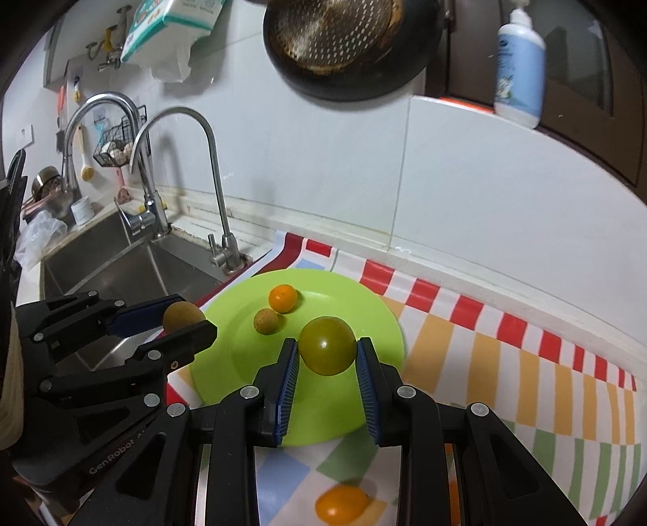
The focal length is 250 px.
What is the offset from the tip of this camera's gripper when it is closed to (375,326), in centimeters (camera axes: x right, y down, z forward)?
(5.1, 1.5, 13.1)

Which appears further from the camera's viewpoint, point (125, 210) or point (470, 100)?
point (125, 210)

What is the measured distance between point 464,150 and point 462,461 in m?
0.276

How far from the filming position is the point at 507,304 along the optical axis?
26.5 centimetres

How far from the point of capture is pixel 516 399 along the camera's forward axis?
7.48 inches

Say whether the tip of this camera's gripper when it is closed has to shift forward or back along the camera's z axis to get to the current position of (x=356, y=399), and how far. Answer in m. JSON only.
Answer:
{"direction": "forward", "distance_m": 0.067}

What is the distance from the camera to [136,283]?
0.357m

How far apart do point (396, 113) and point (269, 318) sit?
268 millimetres

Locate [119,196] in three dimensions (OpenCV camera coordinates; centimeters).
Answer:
(-77.6, -30.7, 65.2)

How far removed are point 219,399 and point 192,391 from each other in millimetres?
43

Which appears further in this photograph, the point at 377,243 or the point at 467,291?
the point at 377,243

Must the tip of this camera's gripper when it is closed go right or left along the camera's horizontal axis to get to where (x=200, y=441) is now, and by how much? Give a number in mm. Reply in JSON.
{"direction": "left", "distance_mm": 40}

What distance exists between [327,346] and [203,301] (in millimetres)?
259

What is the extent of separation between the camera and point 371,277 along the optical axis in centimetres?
33.7

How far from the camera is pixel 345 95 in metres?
0.227

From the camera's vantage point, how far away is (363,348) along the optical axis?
0.335 feet

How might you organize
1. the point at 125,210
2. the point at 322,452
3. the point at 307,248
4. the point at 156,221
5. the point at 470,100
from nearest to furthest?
the point at 322,452
the point at 470,100
the point at 307,248
the point at 156,221
the point at 125,210

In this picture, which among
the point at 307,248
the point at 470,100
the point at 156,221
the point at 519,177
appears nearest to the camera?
the point at 519,177

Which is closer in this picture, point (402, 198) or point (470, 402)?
point (470, 402)

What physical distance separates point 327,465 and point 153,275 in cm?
41.7

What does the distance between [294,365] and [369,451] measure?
0.447 feet

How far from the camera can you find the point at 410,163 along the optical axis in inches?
10.10

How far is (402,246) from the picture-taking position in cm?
32.4

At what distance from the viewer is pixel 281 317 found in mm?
280

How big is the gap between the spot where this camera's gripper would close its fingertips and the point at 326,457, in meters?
0.115

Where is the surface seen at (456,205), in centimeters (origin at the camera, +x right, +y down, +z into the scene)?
(15.2, -8.6, 25.6)

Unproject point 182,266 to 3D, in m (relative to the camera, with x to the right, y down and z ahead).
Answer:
(-0.260, -0.022, 0.395)
